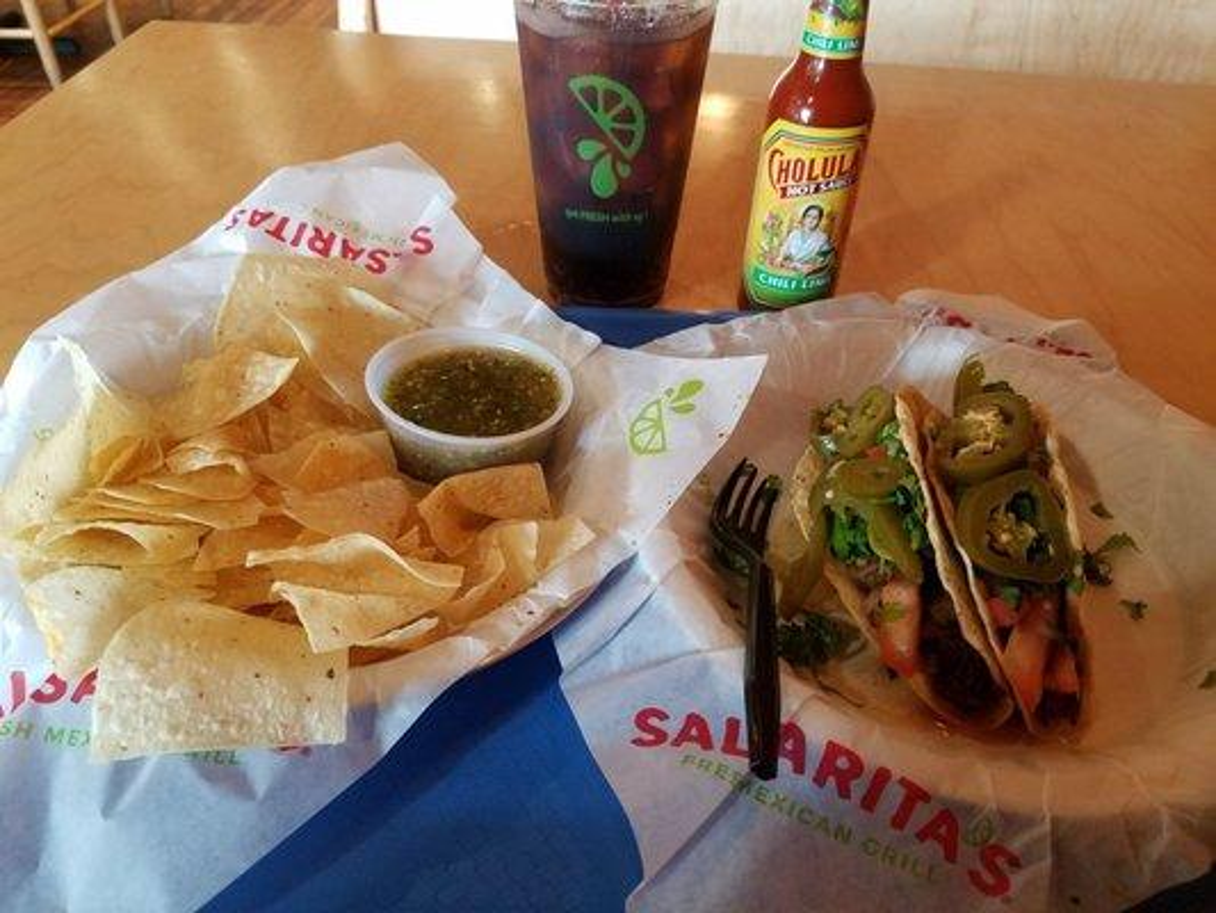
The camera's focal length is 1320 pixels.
real length of the tortilla chip at pixel (x=213, y=685)?
A. 18.5 centimeters B. 11.6 centimeters C. 4.6 centimeters D. 7.3 centimeters
D. 7.3 centimeters
How wide is the clear plastic cup at pixel (x=452, y=446) where the fingers would close on it?
A. 7.3 centimeters B. 3.7 centimeters
A. 7.3 centimeters
Camera distance of the tortilla chip at pixel (x=213, y=685)?
A. 22.0 centimeters B. 12.3 centimeters C. 39.2 centimeters
C. 39.2 centimeters
whats closer to the camera the black plastic fork at pixel (x=763, y=637) or the clear plastic cup at pixel (x=452, y=446)
A. the black plastic fork B. the clear plastic cup
A. the black plastic fork
